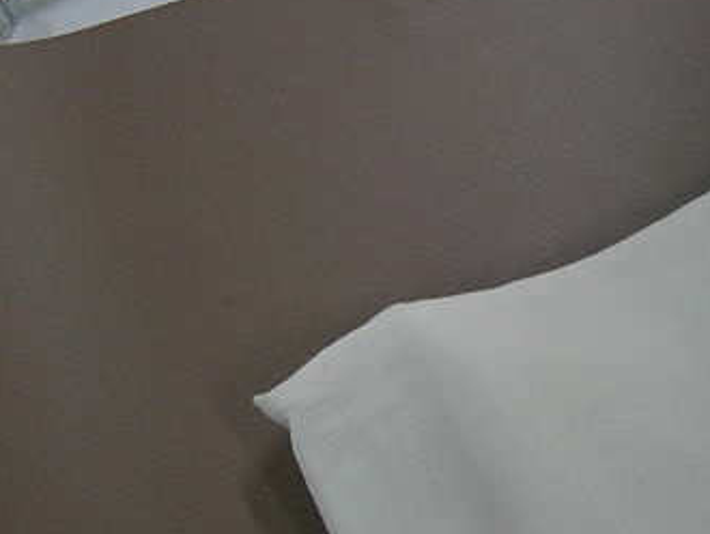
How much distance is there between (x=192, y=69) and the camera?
318 millimetres

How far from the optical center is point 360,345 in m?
0.262

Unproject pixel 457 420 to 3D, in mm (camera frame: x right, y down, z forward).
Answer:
(26, 38, 249)

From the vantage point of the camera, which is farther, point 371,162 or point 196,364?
point 371,162

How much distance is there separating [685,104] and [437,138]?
7.6 centimetres

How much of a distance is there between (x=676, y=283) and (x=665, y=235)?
0.050 feet

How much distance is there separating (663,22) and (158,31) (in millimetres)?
163

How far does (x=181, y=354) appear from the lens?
0.872 ft

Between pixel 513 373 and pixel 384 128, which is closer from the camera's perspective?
pixel 513 373

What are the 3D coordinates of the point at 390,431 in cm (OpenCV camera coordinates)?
(0.9, 4.1, 25.0)

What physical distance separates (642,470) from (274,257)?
0.370 feet

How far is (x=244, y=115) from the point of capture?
0.307 m

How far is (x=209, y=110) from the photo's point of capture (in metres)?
0.309

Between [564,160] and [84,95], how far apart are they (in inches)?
5.88

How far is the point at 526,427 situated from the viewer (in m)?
0.247

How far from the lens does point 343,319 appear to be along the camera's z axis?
0.267m

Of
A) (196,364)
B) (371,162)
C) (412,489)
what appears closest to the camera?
(412,489)

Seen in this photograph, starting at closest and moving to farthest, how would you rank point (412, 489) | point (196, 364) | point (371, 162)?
point (412, 489) → point (196, 364) → point (371, 162)

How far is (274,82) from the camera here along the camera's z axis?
1.027ft

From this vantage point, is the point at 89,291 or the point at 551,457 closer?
the point at 551,457

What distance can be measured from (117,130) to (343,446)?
125 millimetres

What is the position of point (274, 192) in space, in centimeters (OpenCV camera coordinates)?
(-2.3, -2.2, 29.1)

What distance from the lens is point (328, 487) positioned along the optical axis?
0.243 meters
